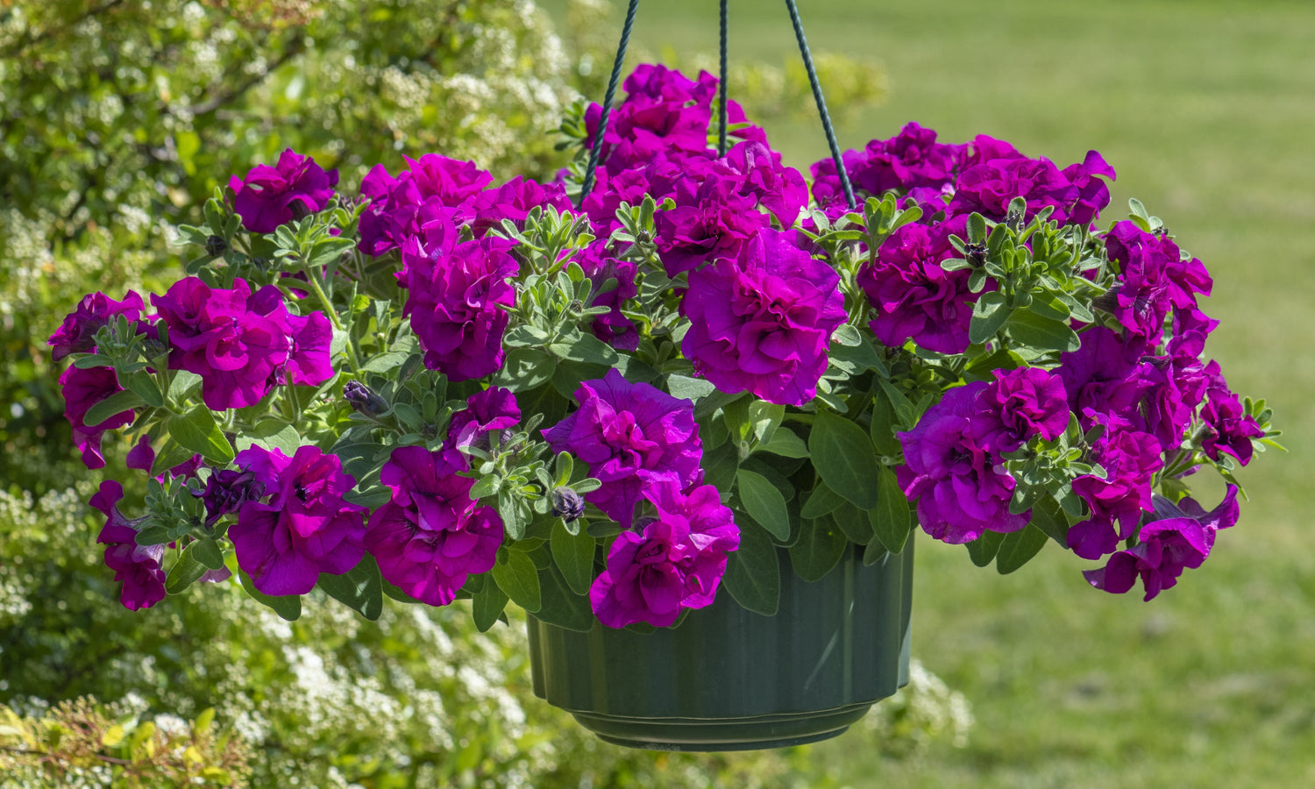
What gripper opening do I need for the magenta petunia bloom near x=763, y=320, in centimeters? 8.6 cm
I need the length of the trailing petunia plant near x=657, y=379. Use centimeters. 64.4 cm
Can u tell how long the pot base near x=722, y=731 is
Use centimeters. 17.8 cm
which is larger the green leaf near x=844, y=459 or the green plastic pot near x=739, y=664 the green plastic pot
I'm about to grab the green leaf near x=844, y=459. How wide is it, in centimeters? 3.4 cm
